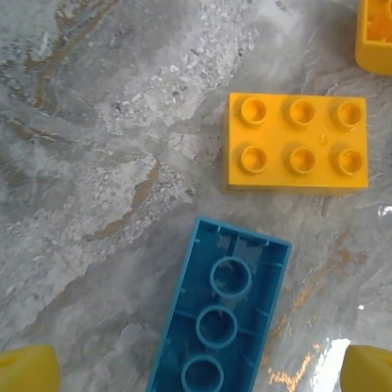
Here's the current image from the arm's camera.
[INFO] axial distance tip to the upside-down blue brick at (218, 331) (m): 0.025
